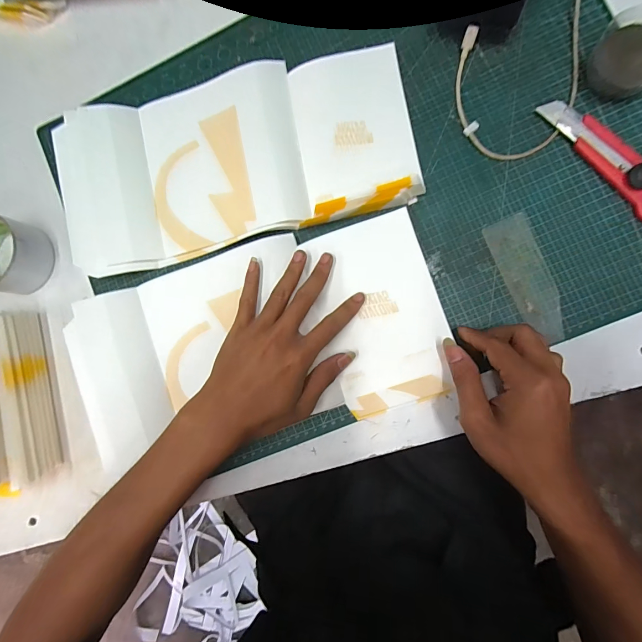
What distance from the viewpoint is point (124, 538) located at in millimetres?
258

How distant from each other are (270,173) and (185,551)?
117.4 centimetres

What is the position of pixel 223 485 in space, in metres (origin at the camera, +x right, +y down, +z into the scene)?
(-0.100, 0.170, 0.346)

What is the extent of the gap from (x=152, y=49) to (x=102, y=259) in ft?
0.864

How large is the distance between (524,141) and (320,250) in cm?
22.5

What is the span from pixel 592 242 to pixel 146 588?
57.05 inches

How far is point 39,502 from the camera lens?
38.3 cm

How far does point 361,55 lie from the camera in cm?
34.6

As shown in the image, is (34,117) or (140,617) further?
(140,617)

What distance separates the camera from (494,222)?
1.069ft

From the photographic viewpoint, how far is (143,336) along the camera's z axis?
34.3cm

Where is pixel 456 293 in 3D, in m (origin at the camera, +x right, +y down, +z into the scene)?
(0.132, -0.027, 0.326)

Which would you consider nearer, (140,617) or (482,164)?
(482,164)

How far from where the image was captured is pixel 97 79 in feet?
1.309

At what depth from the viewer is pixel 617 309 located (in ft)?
1.009

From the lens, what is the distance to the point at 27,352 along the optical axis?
1.191 ft

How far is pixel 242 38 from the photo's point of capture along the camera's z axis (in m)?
0.372

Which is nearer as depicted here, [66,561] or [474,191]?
[66,561]

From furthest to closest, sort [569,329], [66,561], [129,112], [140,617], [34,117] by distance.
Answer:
[140,617]
[34,117]
[129,112]
[569,329]
[66,561]

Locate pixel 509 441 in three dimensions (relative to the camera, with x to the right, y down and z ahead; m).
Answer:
(0.137, 0.088, 0.245)

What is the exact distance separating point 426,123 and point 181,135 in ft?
0.859

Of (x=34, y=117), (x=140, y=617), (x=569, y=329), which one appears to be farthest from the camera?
(x=140, y=617)

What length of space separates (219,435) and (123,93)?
0.401 m
